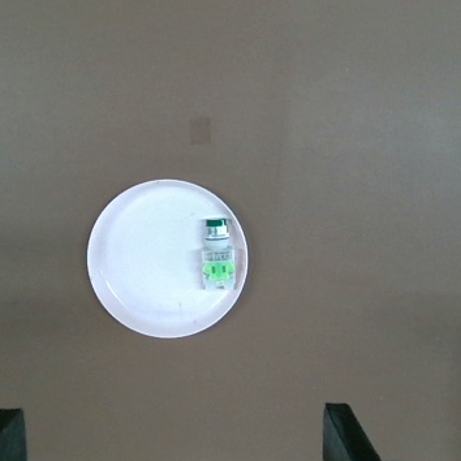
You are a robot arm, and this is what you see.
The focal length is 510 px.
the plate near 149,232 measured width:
185 mm.
